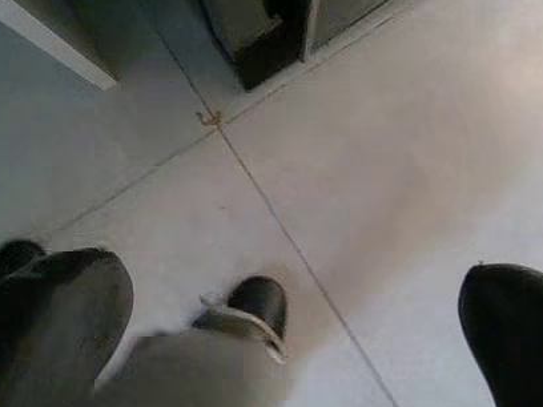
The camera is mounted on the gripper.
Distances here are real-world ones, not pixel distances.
As the crow flies, the point at (419, 39) to the point at (338, 137) is 0.146 meters.
As the crow flies, the point at (309, 75) to the point at (192, 71) is 0.132 meters.
Between the point at (143, 264) and the point at (334, 44), the distance is 0.330 meters.
Measured from the camera, the point at (192, 71) is 0.614 meters away.
